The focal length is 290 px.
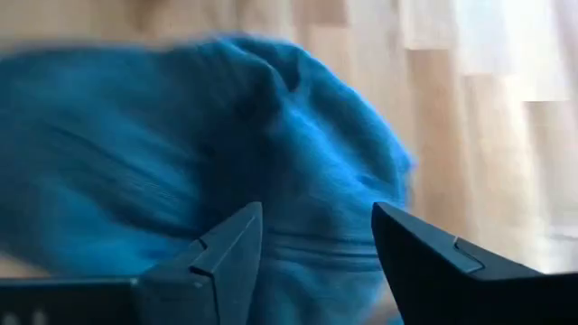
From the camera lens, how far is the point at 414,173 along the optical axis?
0.20 metres

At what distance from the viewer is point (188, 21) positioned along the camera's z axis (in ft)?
0.67

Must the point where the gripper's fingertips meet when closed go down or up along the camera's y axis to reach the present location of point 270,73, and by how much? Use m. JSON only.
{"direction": "up", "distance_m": 0.072}

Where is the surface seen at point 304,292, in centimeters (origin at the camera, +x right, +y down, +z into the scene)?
(0.6, 7.3, 16.6)

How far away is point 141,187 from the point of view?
0.18m

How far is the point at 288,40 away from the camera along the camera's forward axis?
8.16 inches

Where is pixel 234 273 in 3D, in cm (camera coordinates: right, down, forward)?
(-1.4, 2.6, 7.0)

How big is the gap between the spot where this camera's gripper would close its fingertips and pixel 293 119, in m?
0.07

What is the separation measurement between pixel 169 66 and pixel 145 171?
7.0 centimetres

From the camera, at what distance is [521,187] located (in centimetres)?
20.6

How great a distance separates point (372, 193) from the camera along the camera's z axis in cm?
16.9

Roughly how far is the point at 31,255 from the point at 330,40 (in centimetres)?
22.9

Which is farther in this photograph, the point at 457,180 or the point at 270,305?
the point at 457,180

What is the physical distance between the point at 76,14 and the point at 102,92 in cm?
6.1

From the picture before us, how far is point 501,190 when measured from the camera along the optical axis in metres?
0.20

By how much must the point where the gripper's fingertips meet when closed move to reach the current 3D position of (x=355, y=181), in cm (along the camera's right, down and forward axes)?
(2.4, -0.9, 5.9)

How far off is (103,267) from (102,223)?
0.03 metres

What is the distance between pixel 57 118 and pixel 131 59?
0.06m

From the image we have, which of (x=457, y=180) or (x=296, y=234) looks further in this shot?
(x=457, y=180)

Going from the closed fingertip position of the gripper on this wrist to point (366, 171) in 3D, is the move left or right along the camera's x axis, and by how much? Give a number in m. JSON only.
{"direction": "right", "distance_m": 0.031}

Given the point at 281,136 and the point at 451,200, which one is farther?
the point at 451,200

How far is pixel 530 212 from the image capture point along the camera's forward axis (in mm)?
204

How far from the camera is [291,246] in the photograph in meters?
0.17

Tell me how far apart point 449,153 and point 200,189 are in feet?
0.56

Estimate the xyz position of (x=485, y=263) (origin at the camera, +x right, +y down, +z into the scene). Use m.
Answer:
(0.041, 0.021, 0.063)
